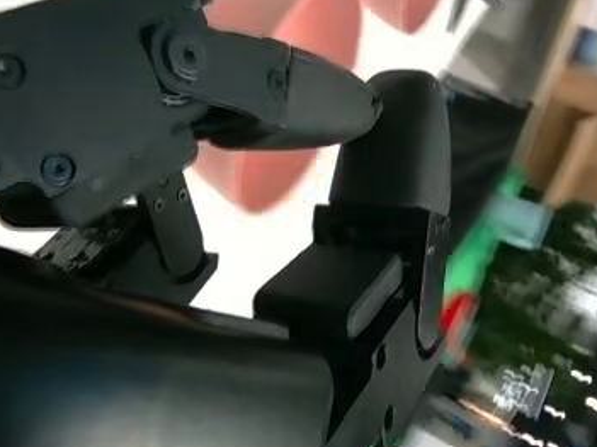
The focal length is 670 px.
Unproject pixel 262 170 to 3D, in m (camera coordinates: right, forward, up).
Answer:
(-0.018, 0.343, 0.027)

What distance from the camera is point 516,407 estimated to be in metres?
3.836

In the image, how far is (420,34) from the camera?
0.662 m

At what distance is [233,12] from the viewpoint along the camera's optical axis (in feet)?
0.908

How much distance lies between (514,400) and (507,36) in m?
2.540

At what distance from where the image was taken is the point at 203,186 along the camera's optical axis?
1.326ft

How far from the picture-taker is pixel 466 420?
12.636ft

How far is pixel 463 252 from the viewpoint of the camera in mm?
1053

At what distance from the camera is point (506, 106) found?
117.3 cm

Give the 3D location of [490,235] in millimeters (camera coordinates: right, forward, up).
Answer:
(328, 1128, -20)

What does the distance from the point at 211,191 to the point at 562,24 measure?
5.467 ft

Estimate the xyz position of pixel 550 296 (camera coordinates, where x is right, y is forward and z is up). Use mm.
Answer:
(1512, 3947, -441)

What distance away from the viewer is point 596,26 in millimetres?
1991

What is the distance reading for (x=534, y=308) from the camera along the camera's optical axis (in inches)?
154.51
